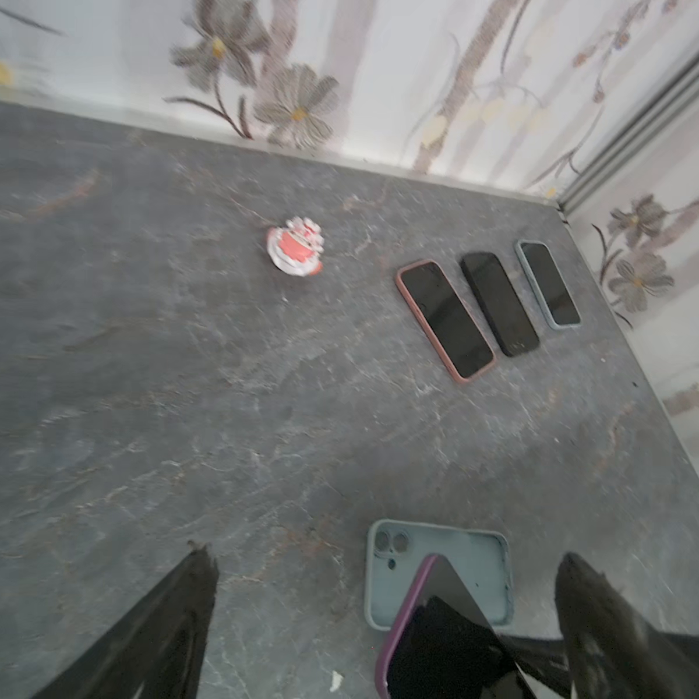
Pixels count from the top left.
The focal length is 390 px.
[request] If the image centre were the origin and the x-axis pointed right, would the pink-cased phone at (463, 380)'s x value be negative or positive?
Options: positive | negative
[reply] positive
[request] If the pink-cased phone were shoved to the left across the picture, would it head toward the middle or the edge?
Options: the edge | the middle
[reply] the middle
